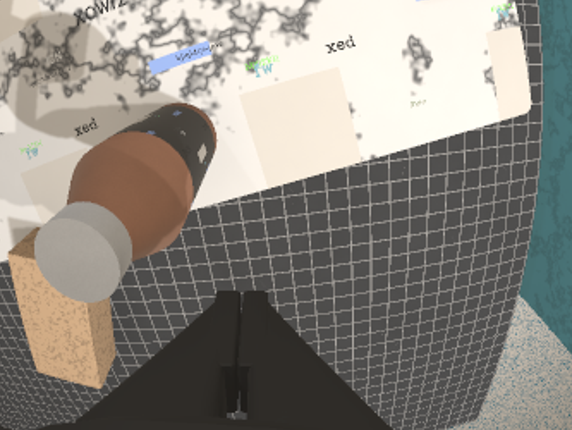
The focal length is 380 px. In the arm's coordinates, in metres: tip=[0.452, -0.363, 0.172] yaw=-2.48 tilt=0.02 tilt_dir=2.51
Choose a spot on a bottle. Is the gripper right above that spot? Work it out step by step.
Bottle: pixel (134, 193)
Where the gripper would land: (253, 155)
Error right in the picture ≈ -0.039 m
Error up in the picture ≈ 0.024 m, ignoring height (the point only appears below the landing spot because of the viewpoint)
Picture right, in the arm's axes = (cos(yaw), sin(yaw)) = (cos(-2.48), sin(-2.48)) = (-0.789, -0.614)
Picture up, in the arm's axes = (-sin(yaw), cos(yaw)) = (0.614, -0.789)
Move = error right · picture right + error up · picture up = -0.039 · (-0.789, -0.614) + 0.024 · (0.614, -0.789) = (0.046, 0.005) m
Target = tip + move = (0.452, -0.363) + (0.046, 0.005) = (0.498, -0.358) m
Distance to move = √(0.046² + 0.005²) = 0.046 m
Lined up (within 0.02 m)? 0.046 ≥ 0.02, so no
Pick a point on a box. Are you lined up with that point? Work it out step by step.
Box: pixel (60, 324)
Where the gripper would land: (253, 155)
Error right in the picture ≈ -0.152 m
Error up in the picture ≈ -0.121 m
Picture right, in the arm's axes = (cos(yaw), sin(yaw)) = (cos(-2.48), sin(-2.48)) = (-0.789, -0.614)
Picture up, in the arm's axes = (-sin(yaw), cos(yaw)) = (0.614, -0.789)
Move = error right · picture right + error up · picture up = -0.152 · (-0.789, -0.614) + (-0.121) · (0.614, -0.789) = (0.046, 0.189) m
Target = tip + move = (0.452, -0.363) + (0.046, 0.189) = (0.498, -0.174) m
Distance to move = √(0.046² + 0.189²) = 0.195 m
Lined up (within 0.02 m)? 0.195 ≥ 0.02, so no
